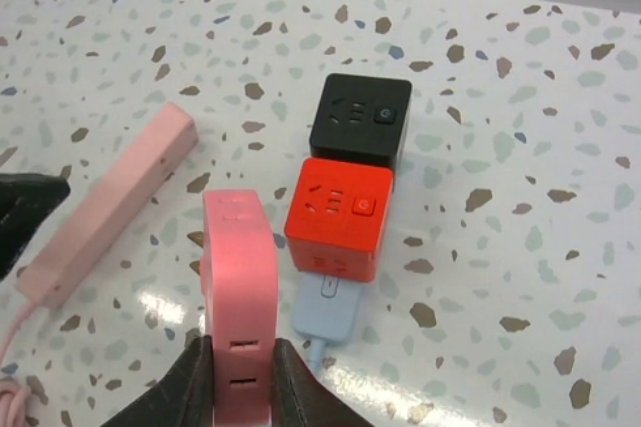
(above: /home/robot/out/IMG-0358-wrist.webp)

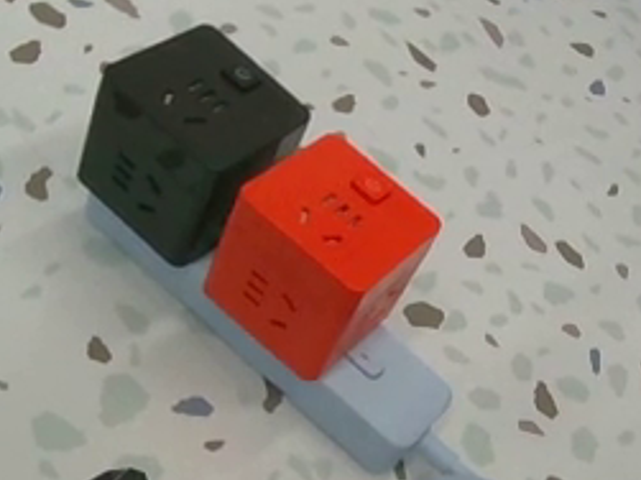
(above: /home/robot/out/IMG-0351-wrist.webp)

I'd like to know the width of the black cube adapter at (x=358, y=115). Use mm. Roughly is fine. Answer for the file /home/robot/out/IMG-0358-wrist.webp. 60 mm
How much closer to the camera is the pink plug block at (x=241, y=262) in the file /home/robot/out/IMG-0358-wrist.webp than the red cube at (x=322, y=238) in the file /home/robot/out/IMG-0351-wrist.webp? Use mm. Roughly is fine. 232 mm
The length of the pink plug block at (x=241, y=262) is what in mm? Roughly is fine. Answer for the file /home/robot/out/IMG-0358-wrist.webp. 67 mm
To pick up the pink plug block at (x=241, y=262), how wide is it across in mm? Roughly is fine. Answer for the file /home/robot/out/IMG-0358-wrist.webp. 17 mm
